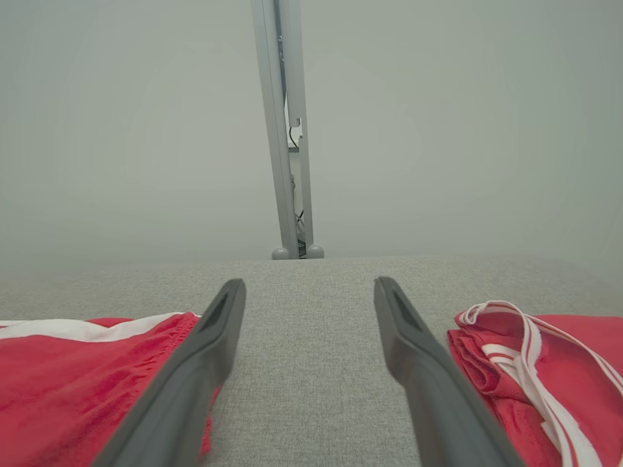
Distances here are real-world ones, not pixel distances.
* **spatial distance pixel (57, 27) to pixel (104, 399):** 667 millimeters
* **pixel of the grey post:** (280, 130)
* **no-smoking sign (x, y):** Can't see any no-smoking sign
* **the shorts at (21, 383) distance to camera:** 194 millimeters
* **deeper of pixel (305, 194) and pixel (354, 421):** Pixel (305, 194)
